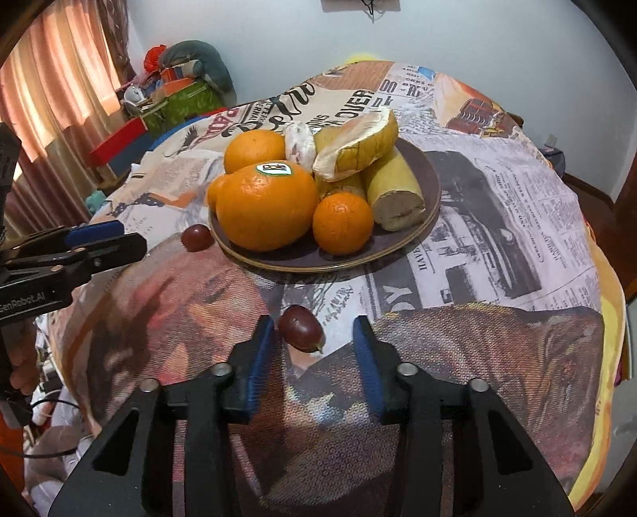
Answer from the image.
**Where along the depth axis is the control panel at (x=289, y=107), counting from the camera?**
not in the image

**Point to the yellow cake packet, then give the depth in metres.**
yellow cake packet not visible

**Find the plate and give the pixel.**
(x=430, y=175)

